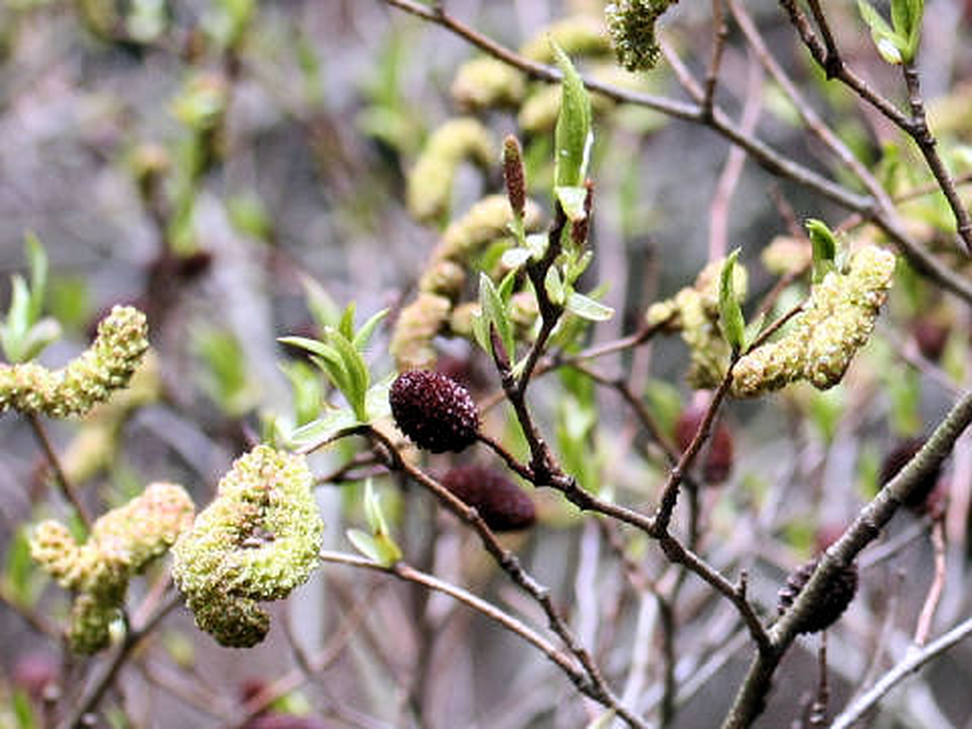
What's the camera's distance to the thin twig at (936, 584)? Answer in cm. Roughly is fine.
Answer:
34 cm
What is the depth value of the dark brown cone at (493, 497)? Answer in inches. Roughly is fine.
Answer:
13 in
